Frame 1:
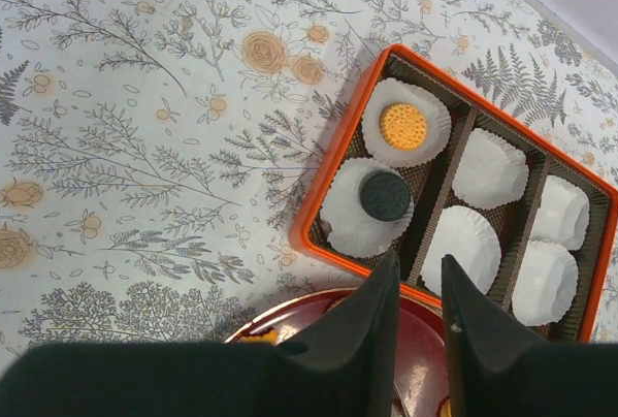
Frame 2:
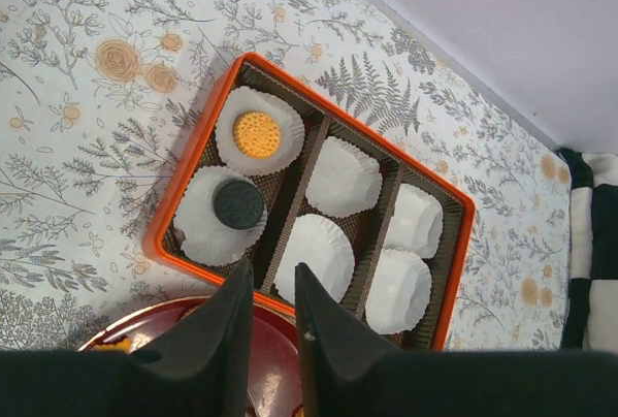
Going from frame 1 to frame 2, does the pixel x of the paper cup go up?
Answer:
No
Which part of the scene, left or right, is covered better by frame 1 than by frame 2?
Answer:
Left
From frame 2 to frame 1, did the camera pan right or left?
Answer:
Left
